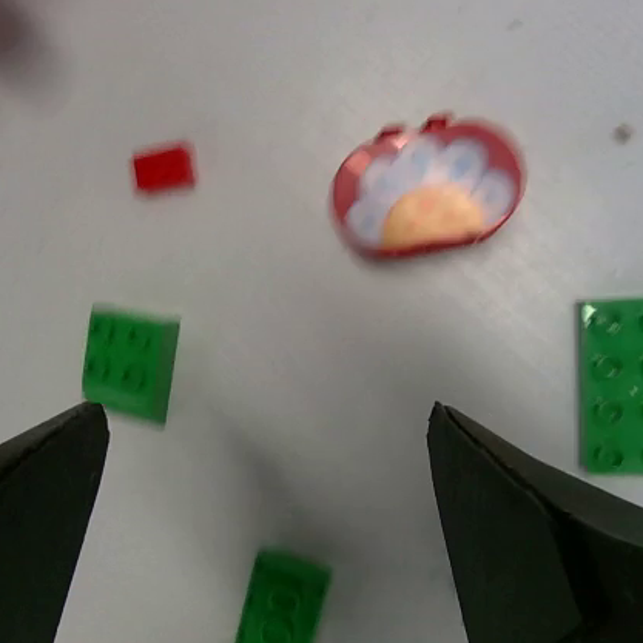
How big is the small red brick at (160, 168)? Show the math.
True span ~ 2.6 cm
Edge pixels: (134, 174), (193, 163)
Apparent span = sqrt((193 - 134)**2 + (174 - 163)**2) = 60 px
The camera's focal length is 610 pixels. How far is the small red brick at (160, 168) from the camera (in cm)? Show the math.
Depth = focal length * true span / apparent span = 610 * 2.6 / 60 = 26.4 cm
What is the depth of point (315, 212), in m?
0.239
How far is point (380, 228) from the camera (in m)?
0.204
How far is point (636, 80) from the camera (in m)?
0.209
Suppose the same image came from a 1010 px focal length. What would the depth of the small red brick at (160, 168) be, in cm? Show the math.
Depth = focal length * true span / apparent span = 1010 * 2.6 / 60 = 43.8 cm
